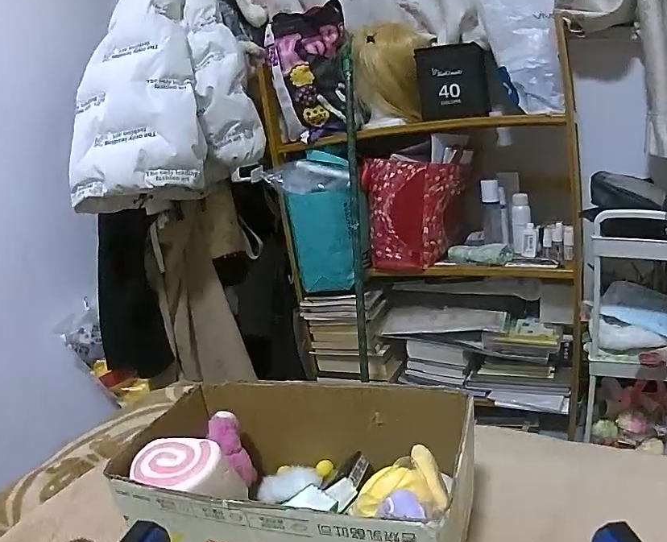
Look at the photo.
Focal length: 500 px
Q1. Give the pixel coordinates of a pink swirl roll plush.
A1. (179, 467)

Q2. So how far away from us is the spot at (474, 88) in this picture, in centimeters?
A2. 97.2 cm

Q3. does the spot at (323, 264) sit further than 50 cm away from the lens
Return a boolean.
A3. True

